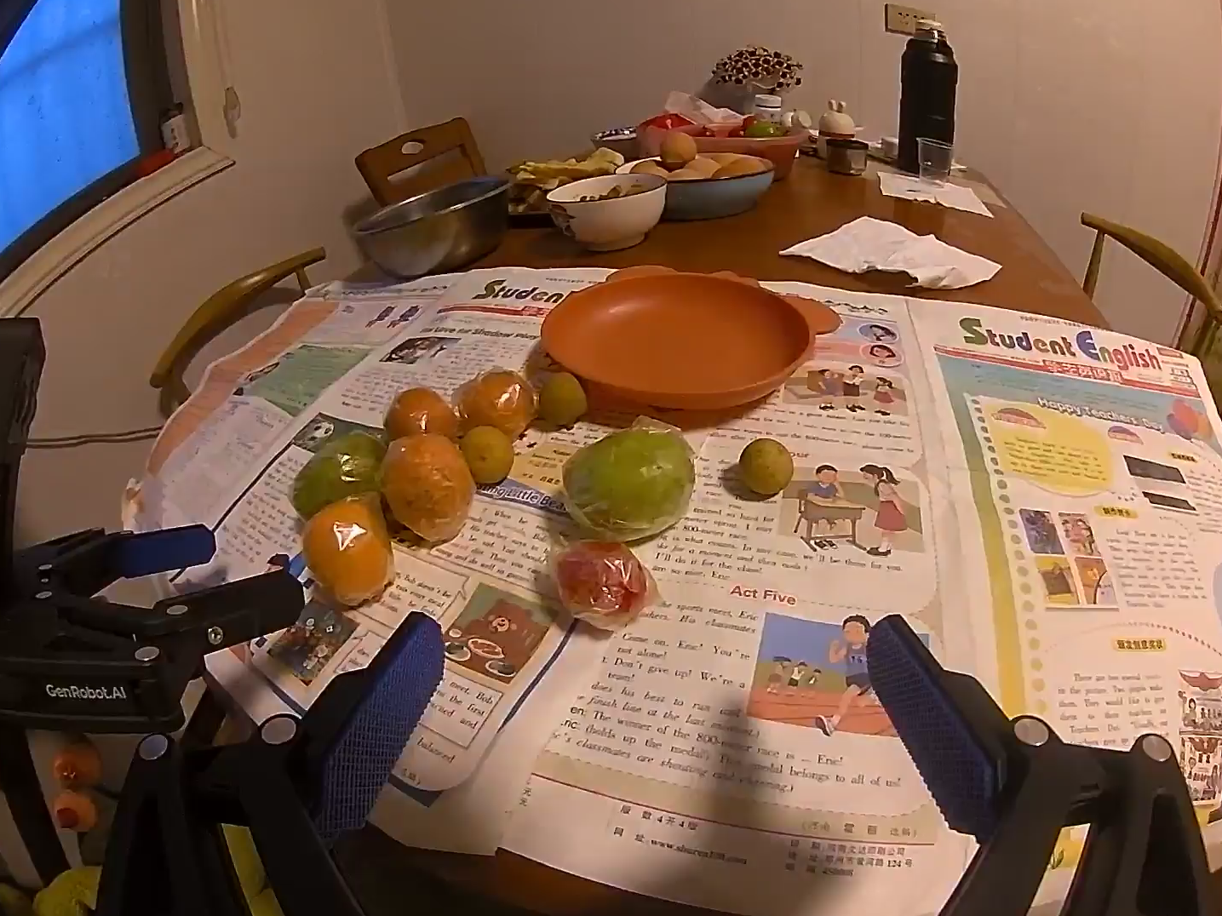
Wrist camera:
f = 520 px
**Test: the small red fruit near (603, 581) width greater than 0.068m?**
nope

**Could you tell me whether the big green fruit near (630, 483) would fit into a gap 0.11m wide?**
yep

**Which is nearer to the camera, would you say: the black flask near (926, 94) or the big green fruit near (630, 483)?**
Between the black flask near (926, 94) and the big green fruit near (630, 483), the one closer to the camera is the big green fruit.

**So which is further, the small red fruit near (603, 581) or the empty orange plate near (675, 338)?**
Between the small red fruit near (603, 581) and the empty orange plate near (675, 338), the greater distance from the camera belongs to the empty orange plate.

